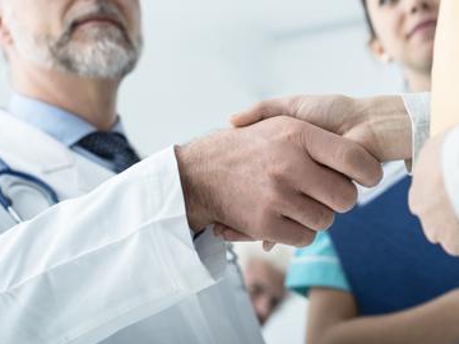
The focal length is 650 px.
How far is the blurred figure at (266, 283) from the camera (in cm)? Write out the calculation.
Edges: (235, 243), (264, 324)
True span ≈ 32.1 cm
Span in the image = √((264 − 235)² + (324 − 243)²) = 86 px
Depth = focal length × true span / span in the image = 650 × 32.1 / 86 = 242.6 cm
